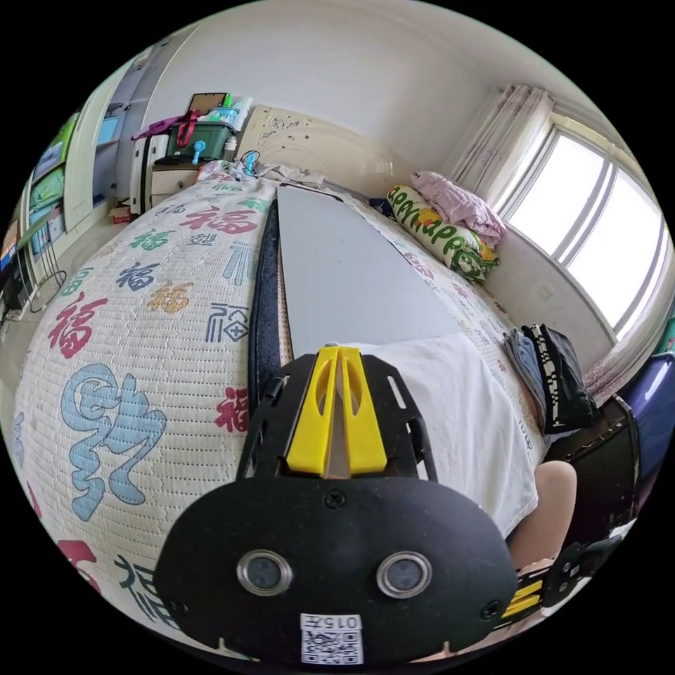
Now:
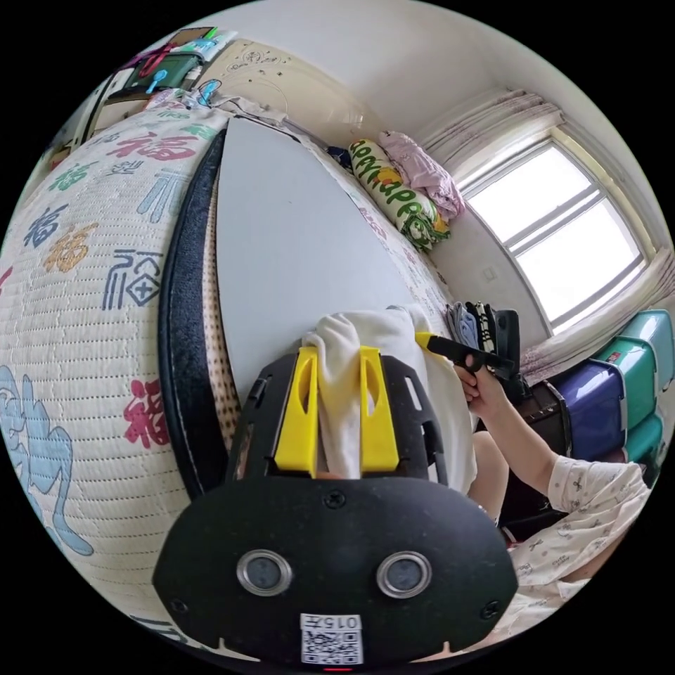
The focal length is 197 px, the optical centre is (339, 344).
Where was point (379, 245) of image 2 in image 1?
[425, 285]
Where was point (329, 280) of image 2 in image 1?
[376, 322]
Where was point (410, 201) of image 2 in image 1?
[453, 236]
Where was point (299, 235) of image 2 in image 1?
[350, 288]
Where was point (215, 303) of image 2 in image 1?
[288, 341]
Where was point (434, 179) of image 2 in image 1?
[469, 209]
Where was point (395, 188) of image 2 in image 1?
[436, 227]
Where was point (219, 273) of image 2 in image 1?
[290, 321]
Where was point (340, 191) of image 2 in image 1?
[385, 241]
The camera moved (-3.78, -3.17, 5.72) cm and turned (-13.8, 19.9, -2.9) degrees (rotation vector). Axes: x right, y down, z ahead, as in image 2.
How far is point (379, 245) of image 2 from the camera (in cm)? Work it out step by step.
Match in image 1: (425, 285)
Lens distortion: too large to triangulate
Depth by eye ≈ 59.3 cm
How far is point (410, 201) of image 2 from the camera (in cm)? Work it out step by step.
Match in image 1: (453, 236)
Lens distortion: too large to triangulate
Depth by eye ≈ 108.5 cm
